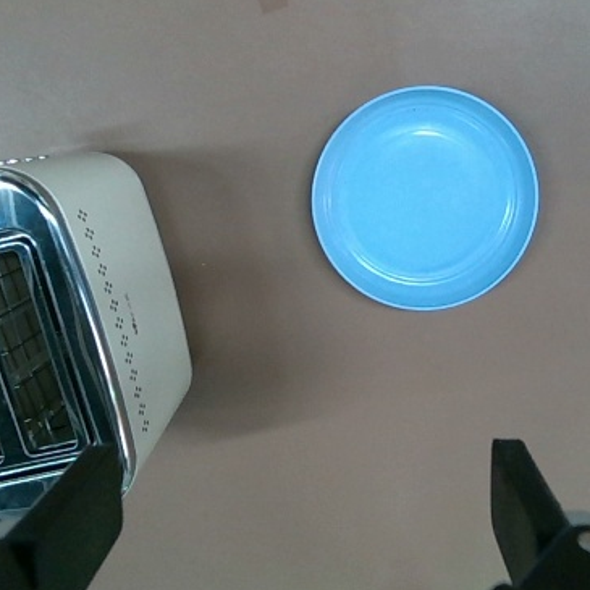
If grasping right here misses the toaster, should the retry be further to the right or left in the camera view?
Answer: left
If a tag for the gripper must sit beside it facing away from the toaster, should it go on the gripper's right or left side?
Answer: right
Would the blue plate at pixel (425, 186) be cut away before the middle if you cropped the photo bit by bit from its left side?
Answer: no
